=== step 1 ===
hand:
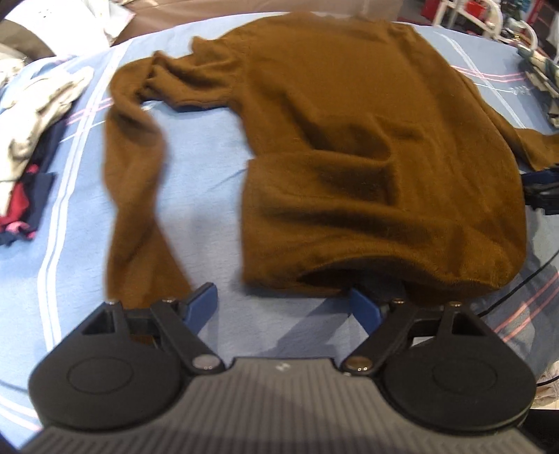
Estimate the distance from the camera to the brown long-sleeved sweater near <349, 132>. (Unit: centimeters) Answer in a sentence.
It's 20.8 centimetres away.
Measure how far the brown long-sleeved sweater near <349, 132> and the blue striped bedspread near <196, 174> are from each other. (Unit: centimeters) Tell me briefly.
roughly 13.2 centimetres
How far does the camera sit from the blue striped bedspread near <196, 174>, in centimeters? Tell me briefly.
20.0 centimetres from the camera.
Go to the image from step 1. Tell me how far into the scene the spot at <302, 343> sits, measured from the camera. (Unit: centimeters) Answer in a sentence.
The spot at <302, 343> sits about 14.8 centimetres away.
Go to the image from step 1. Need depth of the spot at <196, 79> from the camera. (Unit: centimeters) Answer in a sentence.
It's roughly 23.7 centimetres from the lens.
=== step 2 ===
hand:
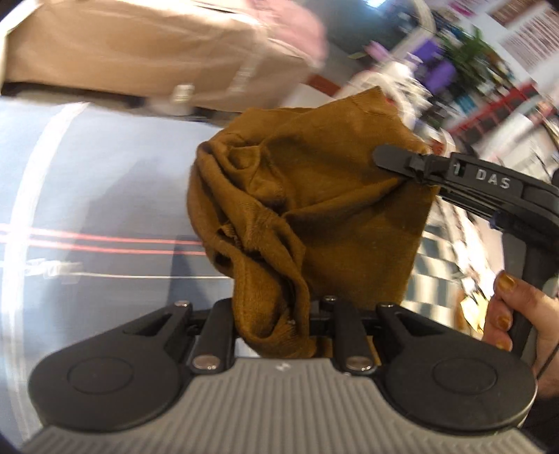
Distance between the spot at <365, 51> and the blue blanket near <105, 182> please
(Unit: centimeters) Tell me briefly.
318.0 centimetres or so.
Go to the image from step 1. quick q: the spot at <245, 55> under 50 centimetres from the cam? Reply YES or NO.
YES
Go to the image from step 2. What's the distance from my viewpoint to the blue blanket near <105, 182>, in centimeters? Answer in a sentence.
The camera is 27.5 centimetres from the blue blanket near <105, 182>.
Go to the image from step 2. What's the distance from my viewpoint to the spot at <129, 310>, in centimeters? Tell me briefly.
Close to 24.2 centimetres.
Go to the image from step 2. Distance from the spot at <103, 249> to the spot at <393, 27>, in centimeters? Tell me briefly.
Just about 350.8 centimetres.
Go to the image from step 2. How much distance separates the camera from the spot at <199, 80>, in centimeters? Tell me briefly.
Looks like 92.8 centimetres.
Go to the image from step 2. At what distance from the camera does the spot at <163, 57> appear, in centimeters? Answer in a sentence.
The spot at <163, 57> sits about 76.2 centimetres away.
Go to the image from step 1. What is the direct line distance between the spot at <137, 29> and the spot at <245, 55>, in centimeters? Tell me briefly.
Around 90.1 centimetres, point to point.
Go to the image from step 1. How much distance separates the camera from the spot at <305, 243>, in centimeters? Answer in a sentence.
That's 16.7 centimetres.
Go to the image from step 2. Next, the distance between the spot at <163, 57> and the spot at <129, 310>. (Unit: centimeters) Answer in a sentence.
They're about 94.4 centimetres apart.
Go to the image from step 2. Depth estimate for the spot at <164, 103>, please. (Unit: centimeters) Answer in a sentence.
Its depth is about 98.3 centimetres.
